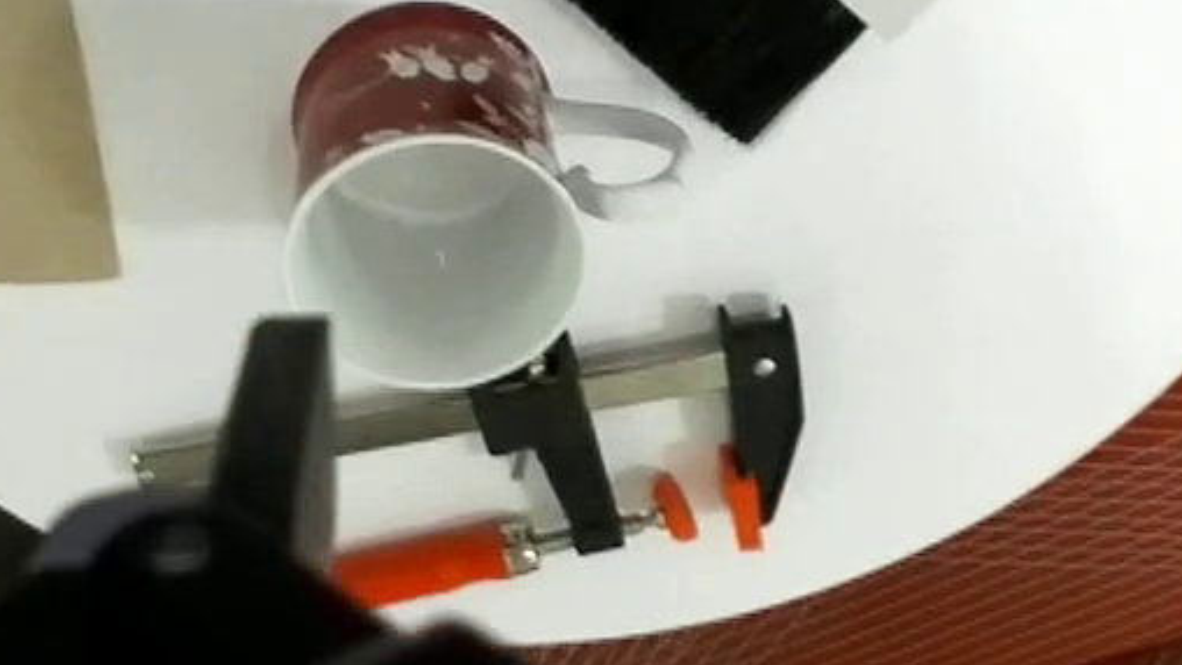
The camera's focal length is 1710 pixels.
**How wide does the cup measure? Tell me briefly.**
10.9cm or so.

